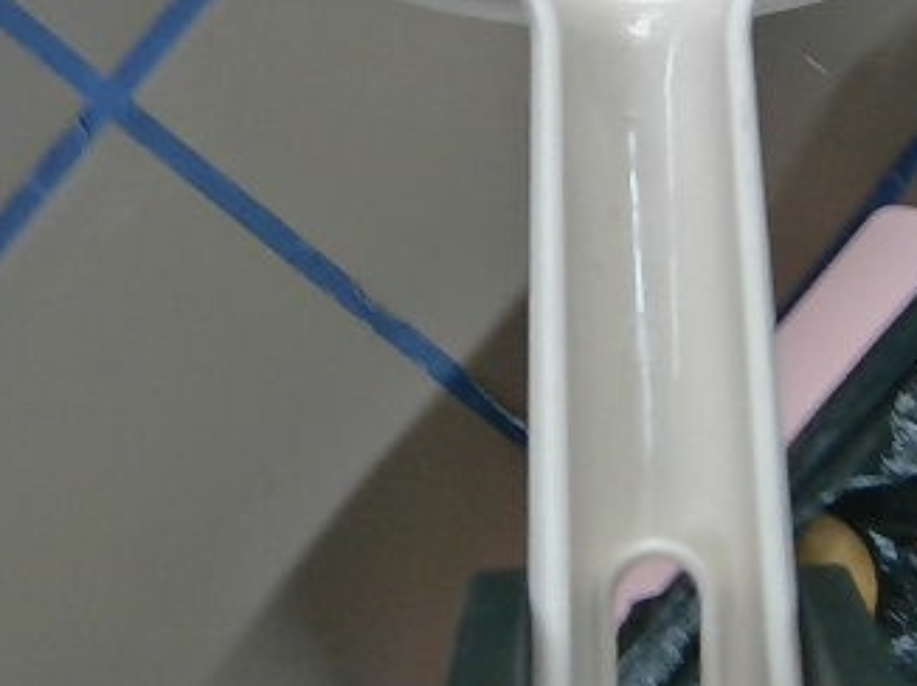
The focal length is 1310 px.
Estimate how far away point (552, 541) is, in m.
0.140
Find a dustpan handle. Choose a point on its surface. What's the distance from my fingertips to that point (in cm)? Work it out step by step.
Where the fingertips would meet: pixel (653, 647), depth ~ 16.0 cm
Dustpan handle: pixel (653, 395), depth ~ 15.5 cm
Ahead = object depth - fingertip depth = 15.5 - 16.0 = -0.5 cm
Right of the fingertips ~ 0.0 cm
Down from the fingertips ~ -3.2 cm
Total distance = sqrt(ahead**2 + right**2 + down**2) = sqrt((-0.5)**2 + 0.0**2 + (-3.2)**2) = 3.2 cm
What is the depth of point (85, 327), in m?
0.450
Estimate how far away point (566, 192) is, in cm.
16.0
